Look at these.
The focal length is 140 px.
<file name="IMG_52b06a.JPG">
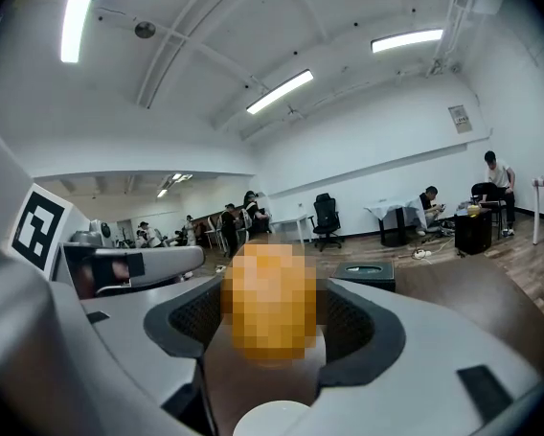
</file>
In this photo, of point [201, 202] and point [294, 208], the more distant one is point [201, 202].
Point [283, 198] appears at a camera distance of 4.3 metres.
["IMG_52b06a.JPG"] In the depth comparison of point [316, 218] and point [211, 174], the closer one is point [211, 174].
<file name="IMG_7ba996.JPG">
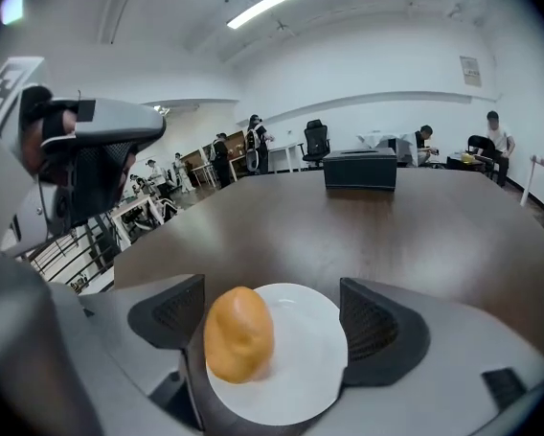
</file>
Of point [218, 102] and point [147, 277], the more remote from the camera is point [218, 102].
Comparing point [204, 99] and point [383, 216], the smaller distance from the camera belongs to point [383, 216].
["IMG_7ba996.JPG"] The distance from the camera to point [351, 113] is 2.5 metres.
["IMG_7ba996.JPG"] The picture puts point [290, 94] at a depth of 2.8 metres.
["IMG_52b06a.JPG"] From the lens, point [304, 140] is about 3.5 metres away.
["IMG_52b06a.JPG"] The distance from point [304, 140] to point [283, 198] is 1.7 metres.
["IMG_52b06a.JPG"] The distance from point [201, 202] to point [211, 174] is 4.1 metres.
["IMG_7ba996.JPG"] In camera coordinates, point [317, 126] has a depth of 2.9 metres.
